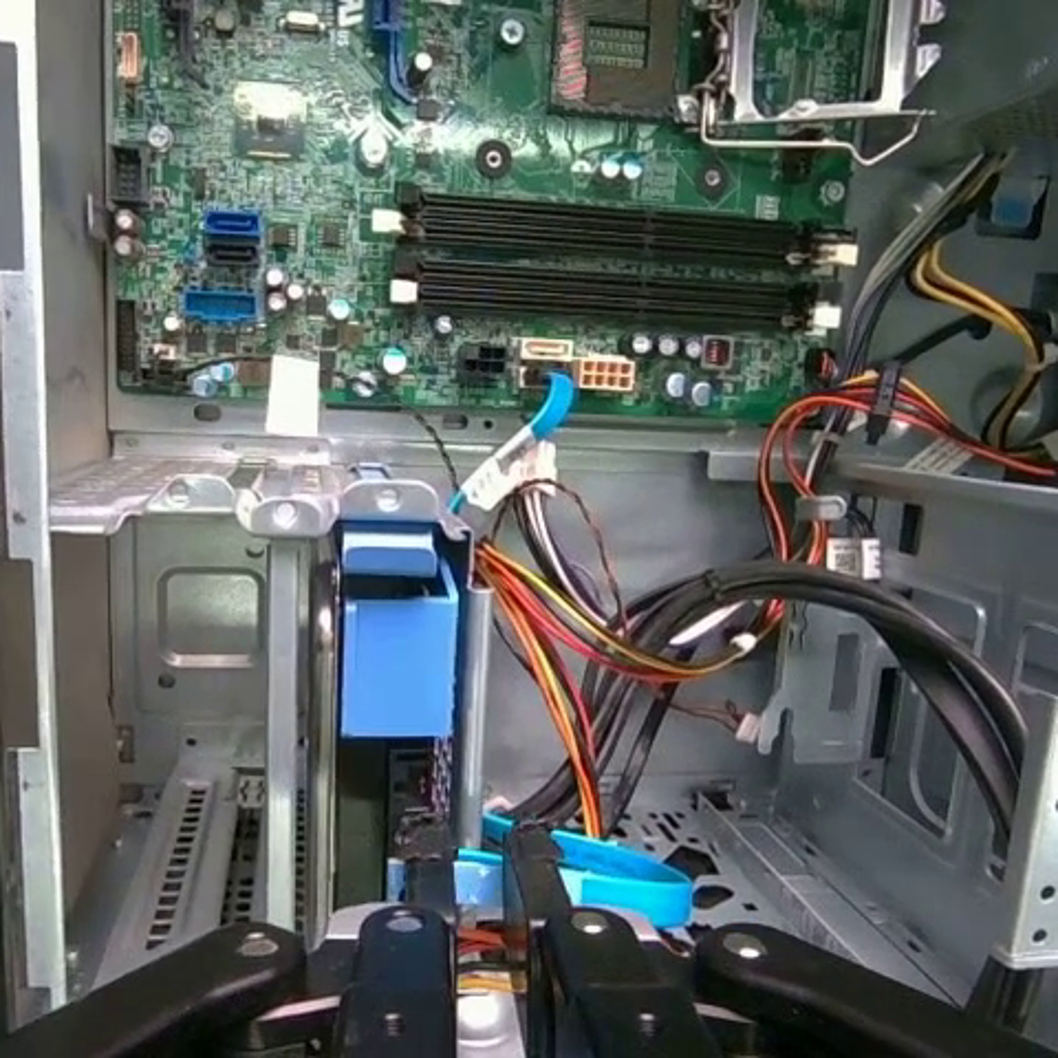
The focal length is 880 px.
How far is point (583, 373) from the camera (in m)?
0.29
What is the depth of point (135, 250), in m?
0.28
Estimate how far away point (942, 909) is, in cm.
25.7
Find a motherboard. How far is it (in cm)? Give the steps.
Position in the image: (450, 203)
Endpoints: (108, 202), (842, 213)
Size in pixels = sqrt((842 - 108)^2 + (213 - 202)^2) = 734 px
Physical size: about 25.2 cm
Depth = focal length * physical size / size in pixels = 880 * 25.2 / 734 = 30.2 cm
